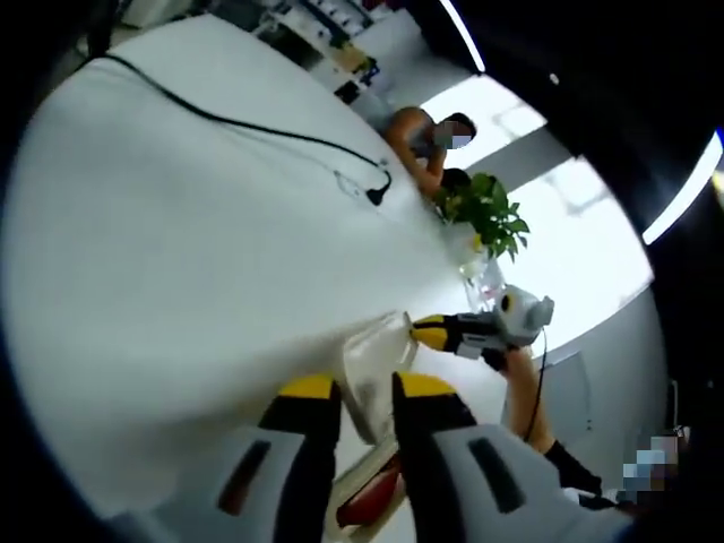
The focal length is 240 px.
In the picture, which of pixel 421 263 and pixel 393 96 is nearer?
pixel 421 263

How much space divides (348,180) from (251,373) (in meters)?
0.341

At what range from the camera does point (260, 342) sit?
135 millimetres

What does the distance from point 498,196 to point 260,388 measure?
97.6 centimetres

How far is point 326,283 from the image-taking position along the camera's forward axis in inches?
8.53

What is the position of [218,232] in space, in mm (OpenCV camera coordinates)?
(-106, -27, 142)

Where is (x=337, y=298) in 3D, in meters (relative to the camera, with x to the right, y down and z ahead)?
(-0.029, 0.026, 0.219)

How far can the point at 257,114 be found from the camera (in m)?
0.241

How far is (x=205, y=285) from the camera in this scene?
0.119 metres

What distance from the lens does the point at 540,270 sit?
2085 mm

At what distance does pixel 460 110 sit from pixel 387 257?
12.522ft

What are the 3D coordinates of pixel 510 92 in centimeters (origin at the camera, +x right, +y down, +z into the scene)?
(221.4, -277.9, 239.2)

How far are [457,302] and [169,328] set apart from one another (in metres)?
0.638

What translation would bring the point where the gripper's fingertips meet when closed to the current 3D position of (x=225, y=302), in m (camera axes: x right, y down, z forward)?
(-0.086, -0.031, 0.002)

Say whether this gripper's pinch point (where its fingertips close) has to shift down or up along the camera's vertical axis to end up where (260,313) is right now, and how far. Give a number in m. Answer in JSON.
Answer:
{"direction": "up", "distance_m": 0.021}

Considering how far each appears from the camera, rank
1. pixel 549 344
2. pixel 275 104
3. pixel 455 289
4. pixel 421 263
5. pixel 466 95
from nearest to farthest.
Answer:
pixel 275 104 < pixel 421 263 < pixel 455 289 < pixel 549 344 < pixel 466 95

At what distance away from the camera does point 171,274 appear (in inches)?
3.98

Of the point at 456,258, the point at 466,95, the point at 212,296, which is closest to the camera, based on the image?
the point at 212,296

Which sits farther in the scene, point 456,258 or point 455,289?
point 456,258

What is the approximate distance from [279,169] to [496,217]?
86.8 centimetres

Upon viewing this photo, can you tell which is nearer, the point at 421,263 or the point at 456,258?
the point at 421,263

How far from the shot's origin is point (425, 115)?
1072mm

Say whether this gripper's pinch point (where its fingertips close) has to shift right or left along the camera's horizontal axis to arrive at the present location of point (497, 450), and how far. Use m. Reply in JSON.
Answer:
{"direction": "right", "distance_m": 0.039}

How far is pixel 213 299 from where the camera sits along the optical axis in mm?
120

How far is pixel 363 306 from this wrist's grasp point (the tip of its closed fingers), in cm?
12.4

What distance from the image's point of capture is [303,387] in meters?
0.088

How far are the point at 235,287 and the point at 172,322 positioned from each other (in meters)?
0.052
